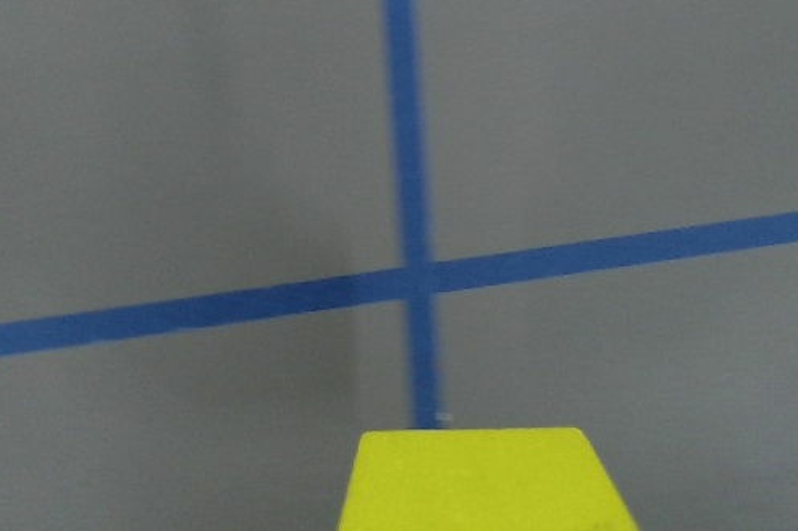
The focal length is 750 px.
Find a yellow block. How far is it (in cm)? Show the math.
Position in the image: (445, 493)
Endpoints: (348, 492), (617, 492)
Apparent size = 617 - 348 = 269 px
Actual size: about 4.8 cm
Depth = focal length * actual size / apparent size = 750 * 4.8 / 269 = 13.4 cm
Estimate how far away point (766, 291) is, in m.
0.252
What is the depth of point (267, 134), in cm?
23.3
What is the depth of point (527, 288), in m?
0.242
